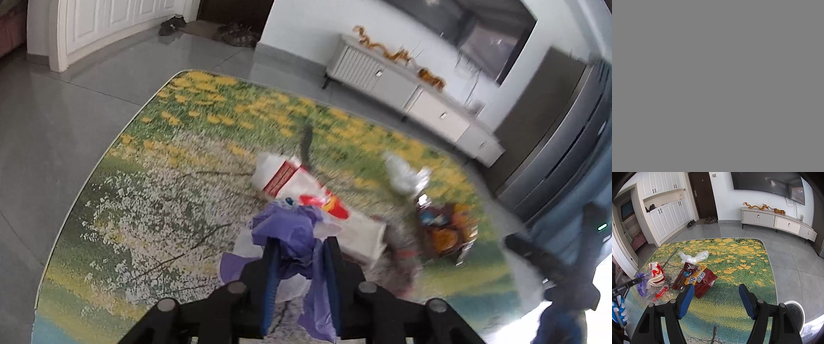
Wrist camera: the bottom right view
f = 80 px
I need to know which of the brown snack packet at (696, 279) and the flower-print table at (731, 264) is farther from the camera.
The flower-print table
please estimate depth for the red-and-white wrapper at (655, 273)
~0.239 m
What's the depth to point (782, 266)?
~0.692 m
Please verify whether the lens is less than 0.1 m from point (657, 300).
No
Tell me the distance from the viewpoint to point (754, 218).
~1.169 m
how far behind point (740, 250), depth-wise, is point (666, 237)?
~1.457 m
